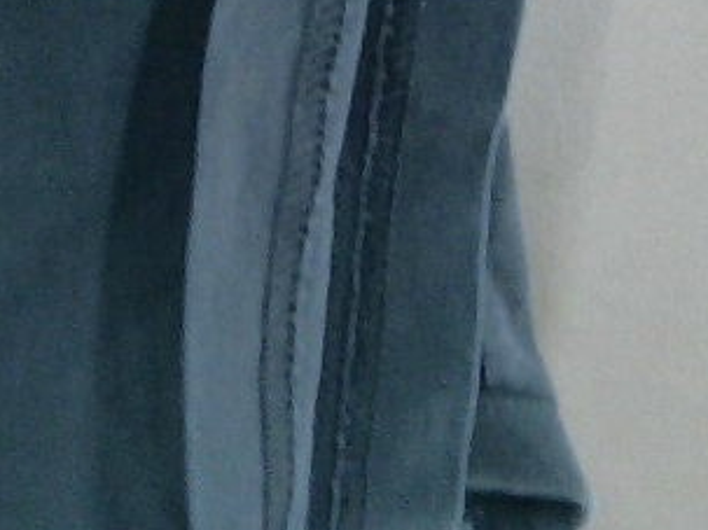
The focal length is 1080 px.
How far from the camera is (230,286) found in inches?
7.28

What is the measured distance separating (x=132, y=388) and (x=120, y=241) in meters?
0.026

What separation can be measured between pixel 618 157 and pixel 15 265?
0.106 metres

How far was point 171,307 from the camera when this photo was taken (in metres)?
0.193

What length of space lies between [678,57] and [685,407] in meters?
0.060

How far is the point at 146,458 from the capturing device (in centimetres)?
19.6

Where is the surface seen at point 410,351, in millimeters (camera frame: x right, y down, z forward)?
(9, 14, 183)

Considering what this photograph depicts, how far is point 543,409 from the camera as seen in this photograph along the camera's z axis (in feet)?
0.622

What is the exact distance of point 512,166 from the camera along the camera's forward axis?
0.180m

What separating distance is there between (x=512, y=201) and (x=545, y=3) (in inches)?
1.31

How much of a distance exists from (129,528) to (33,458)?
21 millimetres

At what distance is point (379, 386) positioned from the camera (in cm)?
18.4

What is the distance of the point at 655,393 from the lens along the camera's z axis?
192mm

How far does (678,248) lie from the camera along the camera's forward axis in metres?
0.189

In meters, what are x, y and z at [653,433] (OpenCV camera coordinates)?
(0.050, 0.028, 0.192)

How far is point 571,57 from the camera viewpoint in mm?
180

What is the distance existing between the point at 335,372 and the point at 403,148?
0.039 metres

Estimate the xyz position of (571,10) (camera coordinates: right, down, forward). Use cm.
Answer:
(3.6, -4.2, 17.9)
